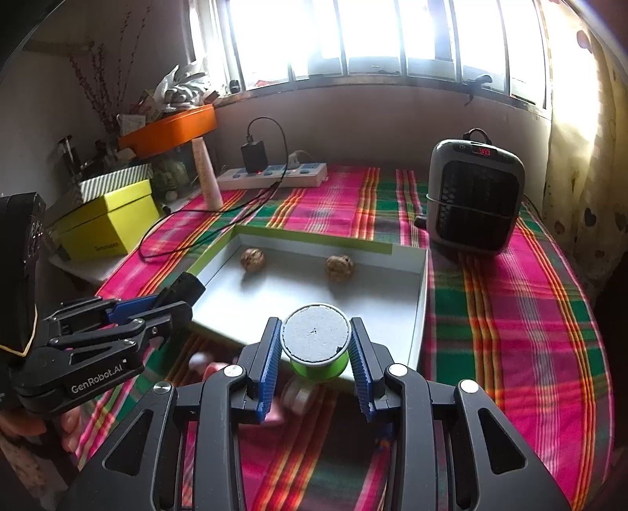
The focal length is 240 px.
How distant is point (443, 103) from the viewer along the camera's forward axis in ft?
1.31

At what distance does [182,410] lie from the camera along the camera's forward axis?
61 millimetres

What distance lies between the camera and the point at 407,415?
2.16 inches

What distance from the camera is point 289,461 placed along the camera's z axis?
12.8 centimetres

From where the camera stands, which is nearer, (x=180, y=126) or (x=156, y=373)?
(x=156, y=373)

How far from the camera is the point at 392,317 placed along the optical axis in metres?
0.21

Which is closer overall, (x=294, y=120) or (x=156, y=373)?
(x=156, y=373)

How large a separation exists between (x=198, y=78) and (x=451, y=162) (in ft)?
1.95

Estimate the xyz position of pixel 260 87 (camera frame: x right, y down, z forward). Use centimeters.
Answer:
(-13.7, -46.7, 50.5)

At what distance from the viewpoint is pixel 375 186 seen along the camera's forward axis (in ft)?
1.40

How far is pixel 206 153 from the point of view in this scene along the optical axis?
36.9 cm

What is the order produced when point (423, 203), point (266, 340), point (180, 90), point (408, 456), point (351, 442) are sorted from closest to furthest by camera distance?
point (408, 456) → point (266, 340) → point (351, 442) → point (423, 203) → point (180, 90)

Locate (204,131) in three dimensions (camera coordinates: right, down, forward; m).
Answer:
(-0.275, -0.338, 0.508)

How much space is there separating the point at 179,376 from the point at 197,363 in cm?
4.0

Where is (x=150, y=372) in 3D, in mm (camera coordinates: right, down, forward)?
(-166, 111, 189)

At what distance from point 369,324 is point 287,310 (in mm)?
80

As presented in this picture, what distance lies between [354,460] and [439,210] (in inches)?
10.15

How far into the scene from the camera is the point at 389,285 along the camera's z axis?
237 mm

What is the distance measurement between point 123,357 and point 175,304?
69mm

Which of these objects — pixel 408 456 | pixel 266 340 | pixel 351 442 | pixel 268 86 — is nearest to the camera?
pixel 408 456

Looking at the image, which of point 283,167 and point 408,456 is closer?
point 408,456

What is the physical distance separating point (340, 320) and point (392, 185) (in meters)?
0.38

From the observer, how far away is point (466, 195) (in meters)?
0.22
